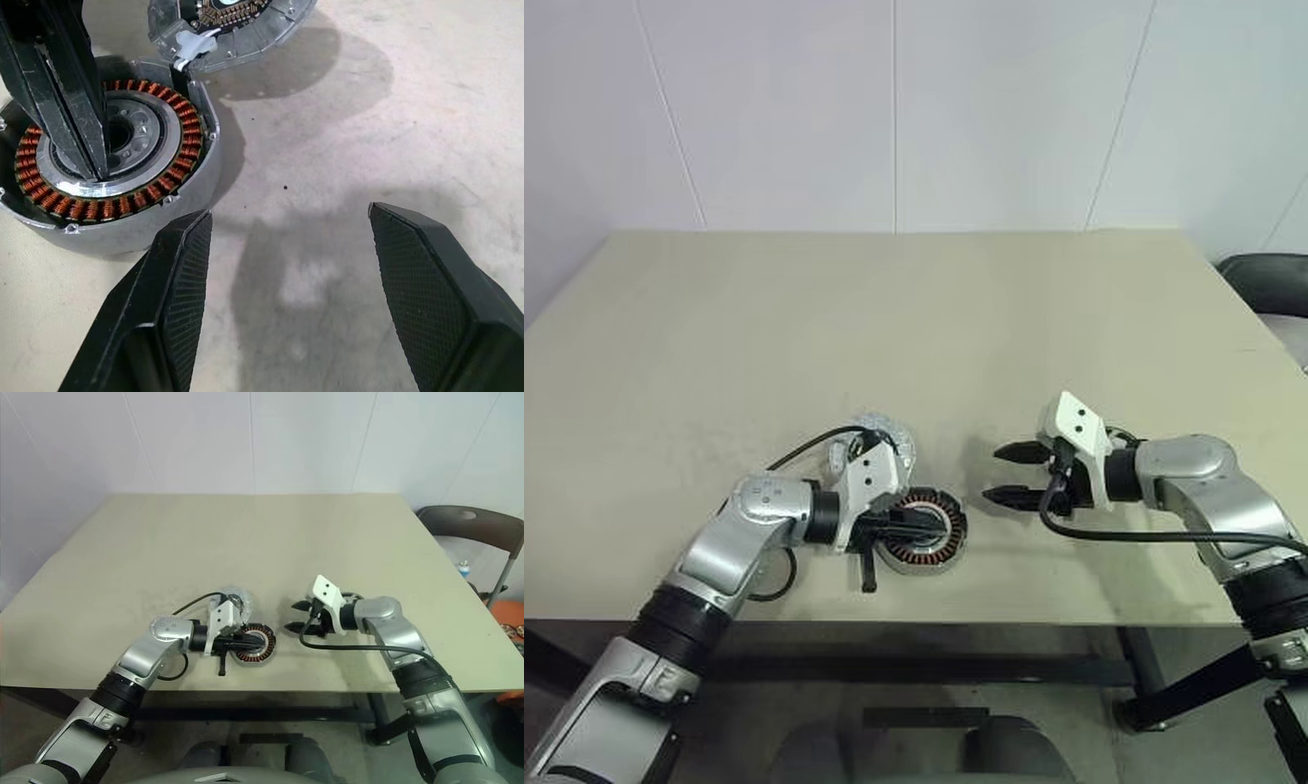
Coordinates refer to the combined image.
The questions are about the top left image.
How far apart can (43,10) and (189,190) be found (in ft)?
0.254

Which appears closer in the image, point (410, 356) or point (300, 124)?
point (410, 356)

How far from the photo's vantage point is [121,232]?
127 mm

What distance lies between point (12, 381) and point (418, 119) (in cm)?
22.1

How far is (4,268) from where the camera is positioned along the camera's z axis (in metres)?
0.142

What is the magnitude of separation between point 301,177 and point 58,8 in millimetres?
118

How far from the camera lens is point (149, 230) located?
133mm

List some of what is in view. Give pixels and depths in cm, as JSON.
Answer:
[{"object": "motor housing", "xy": [240, 15], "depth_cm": 15.1}]

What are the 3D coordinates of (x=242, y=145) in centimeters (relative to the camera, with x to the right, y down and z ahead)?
(-1.0, -2.6, 17.7)

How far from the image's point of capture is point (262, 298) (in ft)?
0.452

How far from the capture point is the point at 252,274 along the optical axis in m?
0.143

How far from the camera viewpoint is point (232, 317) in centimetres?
13.4

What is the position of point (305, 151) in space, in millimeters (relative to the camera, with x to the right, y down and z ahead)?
(23, -23, 177)

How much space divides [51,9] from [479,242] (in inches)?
7.52

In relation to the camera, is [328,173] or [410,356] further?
[328,173]

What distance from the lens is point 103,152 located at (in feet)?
0.423

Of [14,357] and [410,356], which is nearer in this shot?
[410,356]

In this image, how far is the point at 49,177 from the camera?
131mm
